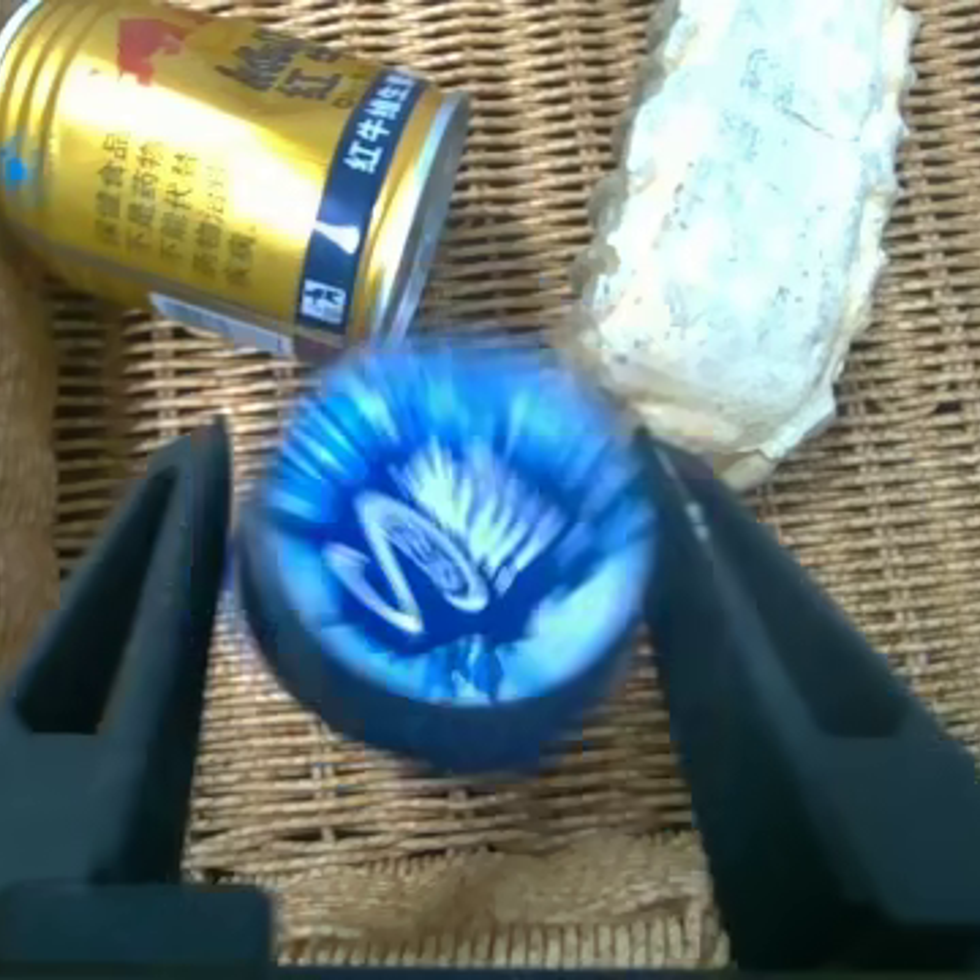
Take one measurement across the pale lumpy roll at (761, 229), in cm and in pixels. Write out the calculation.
True size ≈ 6.1 cm
Edges: (603, 184), (880, 263)
Size in the image = √((880 − 603)² + (263 − 184)²) = 288 px
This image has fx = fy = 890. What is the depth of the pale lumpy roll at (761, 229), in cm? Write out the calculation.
Distance from the camera = focal length × true size ÷ size in the image = 890 × 6.1 ÷ 288 = 18.9 cm
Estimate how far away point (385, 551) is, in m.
0.118
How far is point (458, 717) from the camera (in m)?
0.114
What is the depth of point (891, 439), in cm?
21.7
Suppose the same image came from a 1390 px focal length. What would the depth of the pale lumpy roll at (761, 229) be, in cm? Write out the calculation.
Distance from the camera = focal length × true size ÷ size in the image = 1390 × 6.1 ÷ 288 = 29.4 cm
